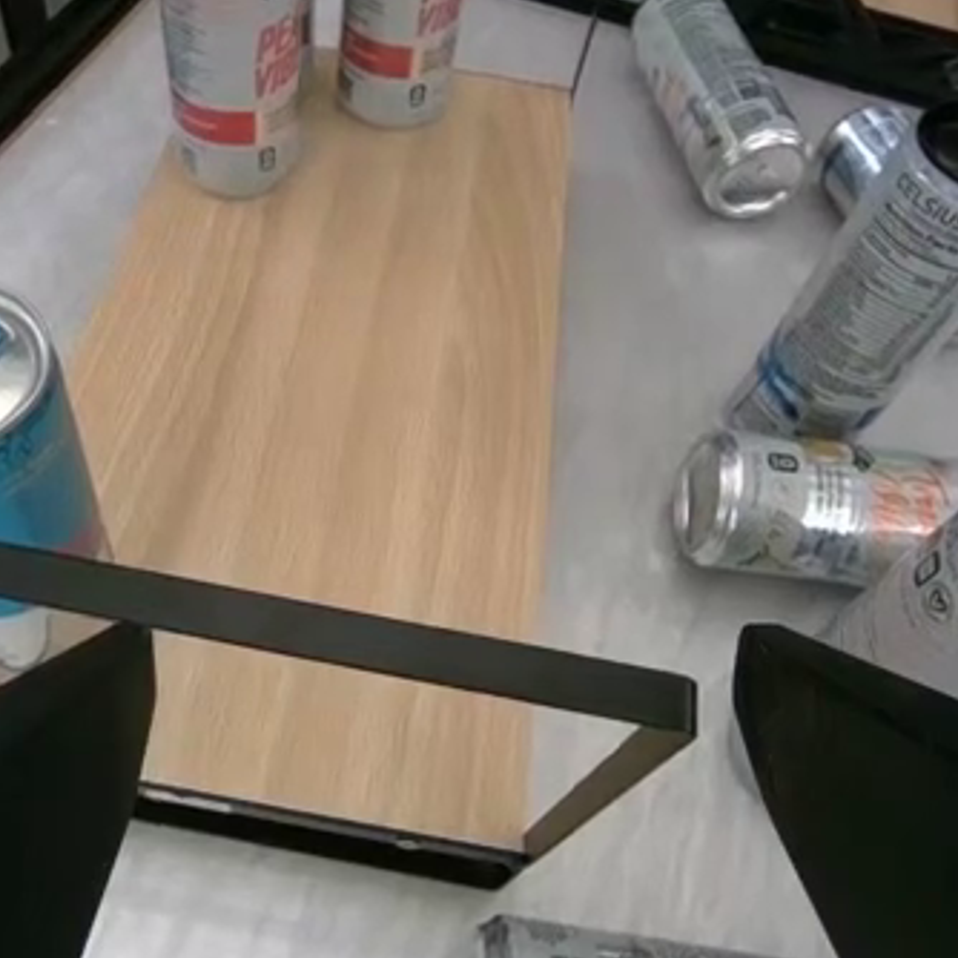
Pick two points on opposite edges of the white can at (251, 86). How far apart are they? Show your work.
Actual size ≈ 5.3 cm
Opposite edges: (170, 86), (296, 86)
Apparent size = 296 - 170 = 126 px
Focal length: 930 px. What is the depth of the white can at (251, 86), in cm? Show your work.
Depth = focal length × actual size / apparent size = 930 × 5.3 / 126 = 39.1 cm
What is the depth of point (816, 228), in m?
0.53
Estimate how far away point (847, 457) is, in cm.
36.0
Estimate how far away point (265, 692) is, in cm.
30.2
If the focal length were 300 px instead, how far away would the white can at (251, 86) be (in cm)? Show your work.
Depth = focal length × actual size / apparent size = 300 × 5.3 / 126 = 12.6 cm
